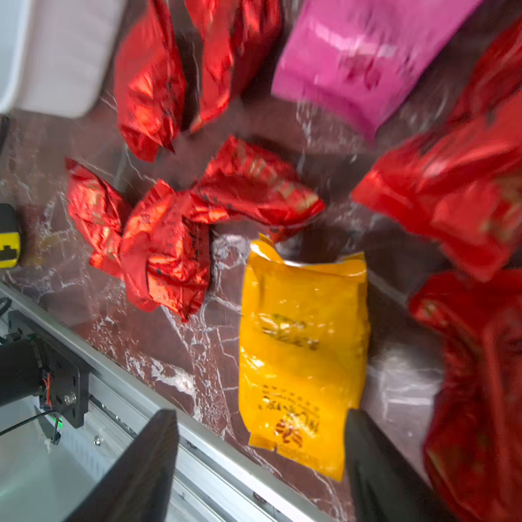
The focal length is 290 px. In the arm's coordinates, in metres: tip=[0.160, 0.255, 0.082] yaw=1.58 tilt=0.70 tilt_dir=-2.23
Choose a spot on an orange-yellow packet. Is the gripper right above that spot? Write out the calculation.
Orange-yellow packet: at (302, 353)
Going straight down, the gripper lands at: (301, 386)
Offset right in the image ~ -0.001 m
Offset up in the image ~ 0.013 m
Image right, in the arm's axes = (cos(yaw), sin(yaw)) = (cos(1.58), sin(1.58)) = (-0.009, 1.000)
Image up, in the arm's axes = (-sin(yaw), cos(yaw)) = (-1.000, -0.009)
Move = offset right * image right + offset up * image up = -0.001 * (-0.009, 1.000) + 0.013 * (-1.000, -0.009) = (-0.013, -0.001) m
Goal = tip + move = (0.160, 0.255) + (-0.013, -0.001) = (0.147, 0.254) m
Distance to move = sqrt((-0.013)**2 + (-0.001)**2) = 0.013 m
Lined up (within 0.02 m)? 0.013 < 0.02, so yes
